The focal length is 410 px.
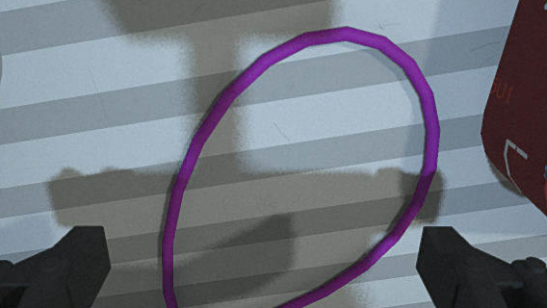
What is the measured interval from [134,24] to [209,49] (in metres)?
0.03

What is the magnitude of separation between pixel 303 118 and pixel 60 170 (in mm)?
103

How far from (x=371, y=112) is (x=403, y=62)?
0.02 m

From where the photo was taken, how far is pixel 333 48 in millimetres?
151

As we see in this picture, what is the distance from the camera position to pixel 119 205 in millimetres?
180

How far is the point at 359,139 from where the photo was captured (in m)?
0.17

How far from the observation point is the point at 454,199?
0.18 m

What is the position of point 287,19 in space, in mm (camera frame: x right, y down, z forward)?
(5, -48, 146)

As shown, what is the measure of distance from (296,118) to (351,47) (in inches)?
1.34

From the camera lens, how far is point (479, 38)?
15.1 cm

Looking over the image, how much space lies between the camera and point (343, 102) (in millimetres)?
161

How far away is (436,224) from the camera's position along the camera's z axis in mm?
191

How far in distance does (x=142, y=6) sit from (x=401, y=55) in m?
0.09

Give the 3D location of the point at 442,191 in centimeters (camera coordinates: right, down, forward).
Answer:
(7.4, 1.6, 18.2)

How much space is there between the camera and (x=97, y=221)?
0.602ft

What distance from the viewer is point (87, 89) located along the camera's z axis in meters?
0.15

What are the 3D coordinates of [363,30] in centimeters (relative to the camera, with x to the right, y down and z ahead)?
(3.2, -4.5, 14.9)
